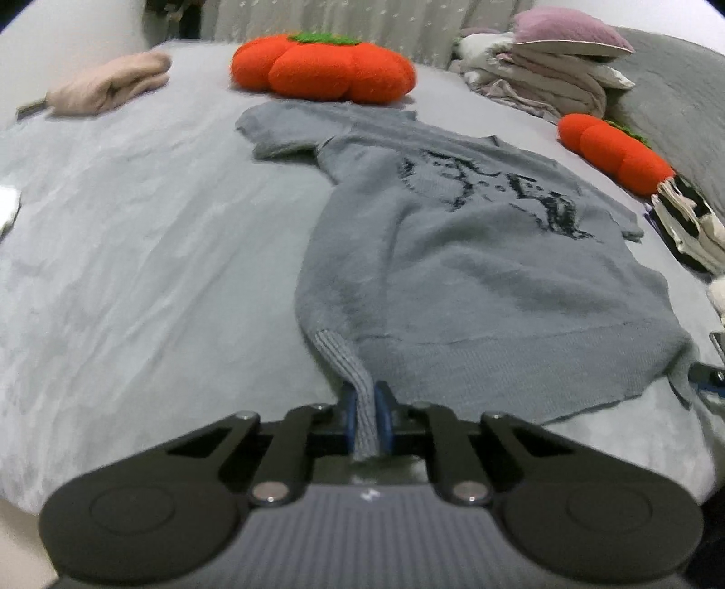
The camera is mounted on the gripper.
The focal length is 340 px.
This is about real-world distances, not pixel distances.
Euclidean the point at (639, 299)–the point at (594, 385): 0.175 m
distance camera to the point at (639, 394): 0.209 m
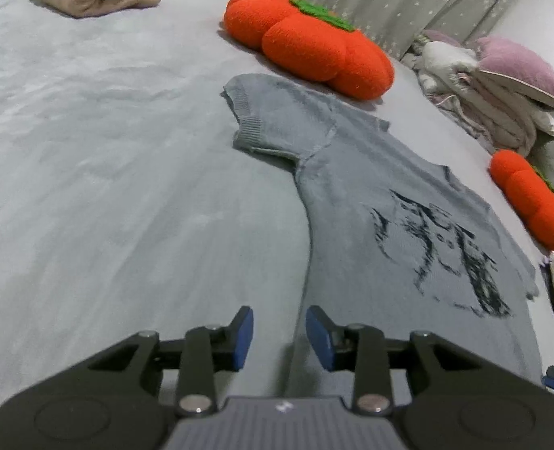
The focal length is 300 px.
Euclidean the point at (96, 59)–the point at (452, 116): 1.122 m
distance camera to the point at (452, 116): 0.946 m
